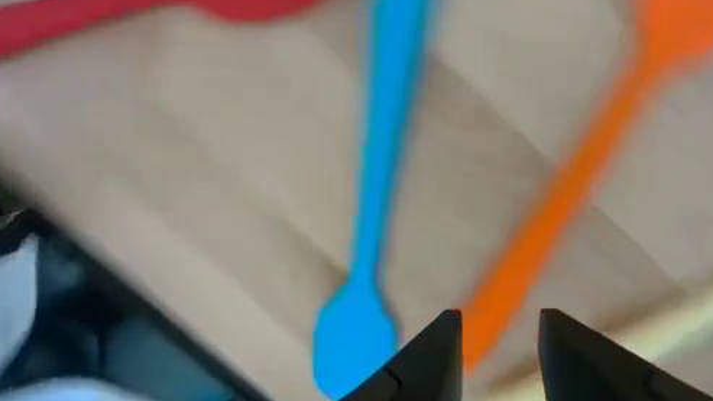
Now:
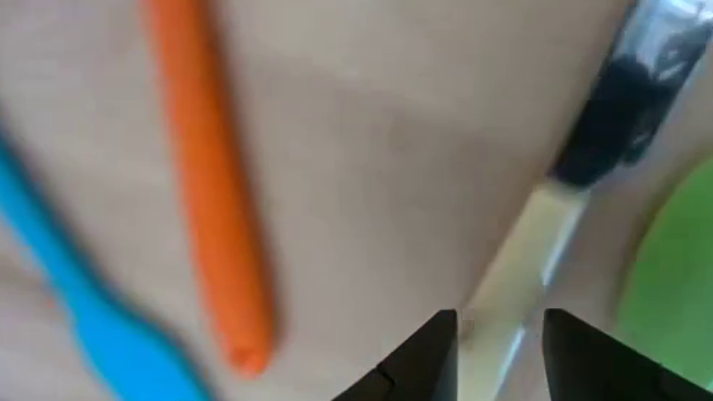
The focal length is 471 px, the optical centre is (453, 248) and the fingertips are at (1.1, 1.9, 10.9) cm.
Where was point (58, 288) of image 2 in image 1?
[348, 278]
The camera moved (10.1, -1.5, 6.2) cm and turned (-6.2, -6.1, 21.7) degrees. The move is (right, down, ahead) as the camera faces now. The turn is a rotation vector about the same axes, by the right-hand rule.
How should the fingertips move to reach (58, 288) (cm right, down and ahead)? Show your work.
Same point in image 1: (348, 278)
Lens distortion: small
Without the rotation = (348, 278) rotated by (6.2, 6.1, -21.7) degrees = (407, 255)
Parallax in x = 407 - 58 = 349 px
Pixels from centre = 407 - 453 = -46 px
Depth = (focal length * move right - pixels from centre * move ahead) / parallax = (471 * 10.1 - (-46) * 6.2) / 349 = (4757.1 - (-285.2)) / 349 = 5042.3 / 349 = 14.4 cm
Right of the camera ~ -12.3 cm
Down from the camera ~ 1.3 cm
From the fingertips = (right, down, depth) - fingertips = (-12.3, 1.3, 14.4) - (1.1, 1.9, 10.9) = (-13.4, -0.6, 3.5) cm
If I closed now, would that point be between the fingertips? no
